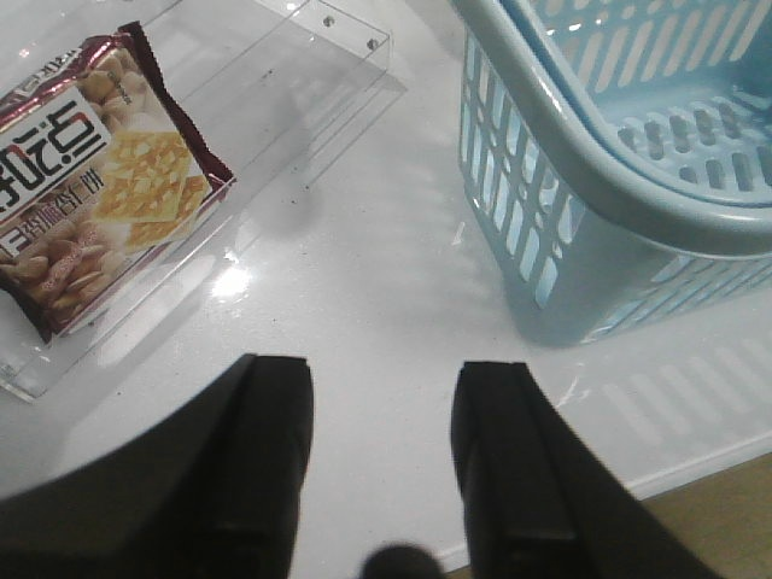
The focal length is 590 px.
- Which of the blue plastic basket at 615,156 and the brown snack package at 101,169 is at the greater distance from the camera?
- The brown snack package
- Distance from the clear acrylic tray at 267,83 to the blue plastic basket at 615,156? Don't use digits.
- Thirty-four centimetres
